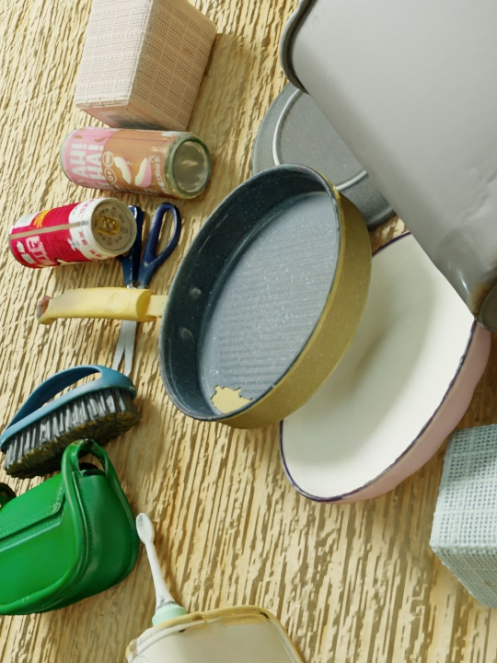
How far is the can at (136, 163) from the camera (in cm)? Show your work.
Endpoints: (60, 154), (211, 168)
Real size ≈ 13.6 cm
Size in the image = sqrt((211 - 60)^2 + (168 - 154)^2) = 152 px
Focal length ≈ 840 px
Depth = focal length * real size / size in the image = 840 * 13.6 / 152 = 75.2 cm
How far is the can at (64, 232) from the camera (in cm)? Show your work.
Endpoints: (8, 240), (136, 224)
Real size ≈ 11.7 cm
Size in the image = sqrt((136 - 8)^2 + (240 - 224)^2) = 129 px
Depth = focal length * real size / size in the image = 840 * 11.7 / 129 = 76.2 cm
